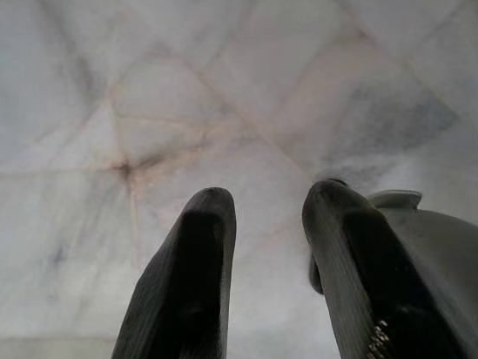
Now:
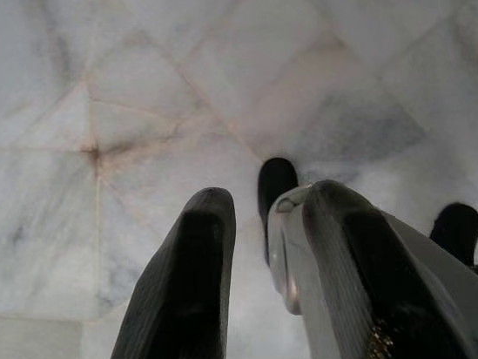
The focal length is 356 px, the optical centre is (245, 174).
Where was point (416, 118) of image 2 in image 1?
[447, 102]
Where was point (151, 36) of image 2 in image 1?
[171, 47]
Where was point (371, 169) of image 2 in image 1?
[406, 158]
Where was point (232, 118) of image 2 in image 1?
[259, 120]
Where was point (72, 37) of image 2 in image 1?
[92, 57]
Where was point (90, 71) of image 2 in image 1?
[113, 88]
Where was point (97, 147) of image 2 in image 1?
[127, 163]
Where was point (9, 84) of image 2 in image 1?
[35, 110]
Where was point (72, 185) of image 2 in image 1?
[107, 202]
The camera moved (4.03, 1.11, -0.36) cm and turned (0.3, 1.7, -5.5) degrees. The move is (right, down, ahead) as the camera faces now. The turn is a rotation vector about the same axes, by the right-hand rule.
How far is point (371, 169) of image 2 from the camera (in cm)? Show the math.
Same point in image 1: (406, 158)
Lens distortion: small
Without the rotation = (406, 158) rotated by (-0.3, -1.7, 5.5) degrees = (394, 175)
Parallax in x = 394 - 371 = 23 px
Pixels from centre = 394 - 245 = 149 px
Depth = (focal length × move right - pixels from centre × move ahead) / parallax = (356 × 4.03 - 149 × (-0.36)) / 23 = (1434.68 - (-53.64)) / 23 = 1488.32 / 23 = 64.7 cm
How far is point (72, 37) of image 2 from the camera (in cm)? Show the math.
Same point in image 1: (92, 57)
Lens distortion: small
Without the rotation = (92, 57) rotated by (-0.3, -1.7, 5.5) degrees = (92, 43)
Parallax in x = 92 - 72 = 20 px
Pixels from centre = 92 - 245 = -153 px
Depth = (focal length × move right - pixels from centre × move ahead) / parallax = (356 × 4.03 - (-153) × (-0.36)) / 20 = (1434.68 - 55.08) / 20 = 1379.6 / 20 = 69.0 cm
